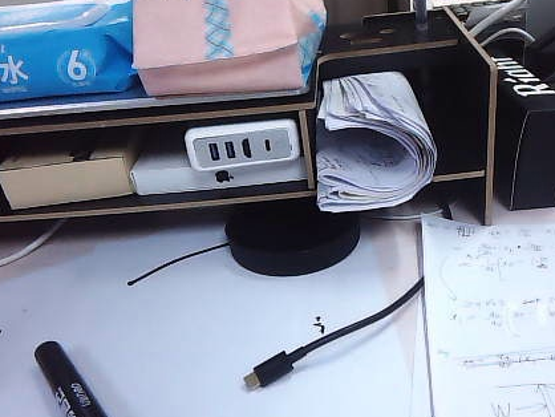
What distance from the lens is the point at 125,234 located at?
19.64 inches

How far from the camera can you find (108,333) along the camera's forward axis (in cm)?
38.7

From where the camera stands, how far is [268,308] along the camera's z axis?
1.261 ft

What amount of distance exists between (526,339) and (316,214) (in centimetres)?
17.5

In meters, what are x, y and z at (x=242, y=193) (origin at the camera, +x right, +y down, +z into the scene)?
(-0.025, -0.011, 0.444)

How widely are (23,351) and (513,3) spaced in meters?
0.542

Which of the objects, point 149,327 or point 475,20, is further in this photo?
point 475,20

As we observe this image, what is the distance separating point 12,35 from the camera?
0.417m

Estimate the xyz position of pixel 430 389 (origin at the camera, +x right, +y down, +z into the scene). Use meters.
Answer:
(0.079, 0.093, 0.304)

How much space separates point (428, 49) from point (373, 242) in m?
0.168

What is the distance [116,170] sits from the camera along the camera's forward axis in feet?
1.475

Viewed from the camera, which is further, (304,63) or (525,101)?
(525,101)

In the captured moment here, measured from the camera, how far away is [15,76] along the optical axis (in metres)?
0.418

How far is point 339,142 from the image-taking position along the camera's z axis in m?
0.427

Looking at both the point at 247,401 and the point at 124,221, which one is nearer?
the point at 247,401

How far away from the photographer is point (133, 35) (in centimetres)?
38.7

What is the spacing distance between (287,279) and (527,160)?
0.634 feet

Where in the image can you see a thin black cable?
(329, 337)
